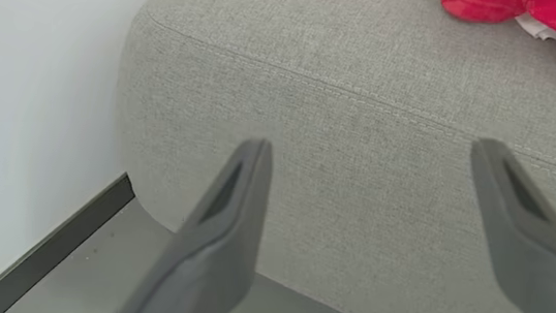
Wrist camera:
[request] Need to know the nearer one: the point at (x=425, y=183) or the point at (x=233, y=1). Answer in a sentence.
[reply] Of the point at (x=425, y=183) and the point at (x=233, y=1), the one in front from the camera's view is the point at (x=425, y=183).
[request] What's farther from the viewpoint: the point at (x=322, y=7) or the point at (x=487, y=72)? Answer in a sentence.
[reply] Comparing how far the point at (x=322, y=7) and the point at (x=487, y=72) are from the camera, the farther is the point at (x=322, y=7).
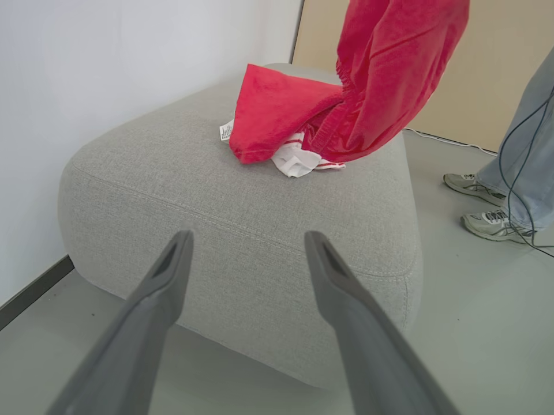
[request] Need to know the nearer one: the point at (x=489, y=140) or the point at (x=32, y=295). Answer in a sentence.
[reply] Of the point at (x=489, y=140) and the point at (x=32, y=295), the one in front from the camera's view is the point at (x=32, y=295).
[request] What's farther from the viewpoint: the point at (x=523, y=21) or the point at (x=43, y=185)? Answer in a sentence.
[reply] Comparing how far the point at (x=523, y=21) and the point at (x=43, y=185) are from the camera, the farther is the point at (x=523, y=21).
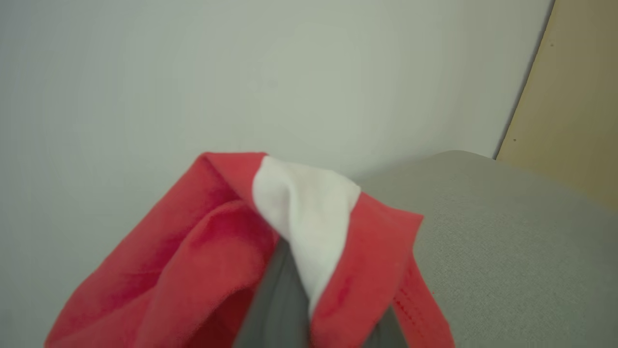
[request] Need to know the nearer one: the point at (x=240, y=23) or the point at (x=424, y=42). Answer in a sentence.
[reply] Of the point at (x=240, y=23) and the point at (x=424, y=42), the one in front from the camera's view is the point at (x=240, y=23).
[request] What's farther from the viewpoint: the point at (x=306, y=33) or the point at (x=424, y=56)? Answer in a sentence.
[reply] Comparing how far the point at (x=306, y=33) and the point at (x=424, y=56) are from the camera, the farther is the point at (x=424, y=56).
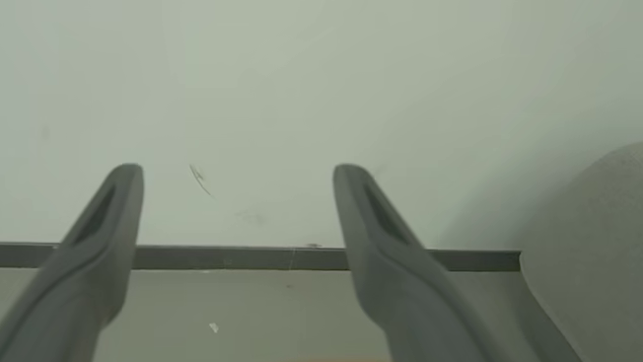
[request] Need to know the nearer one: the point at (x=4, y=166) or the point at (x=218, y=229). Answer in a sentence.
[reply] Of the point at (x=4, y=166) and the point at (x=218, y=229), the one in front from the camera's view is the point at (x=4, y=166).
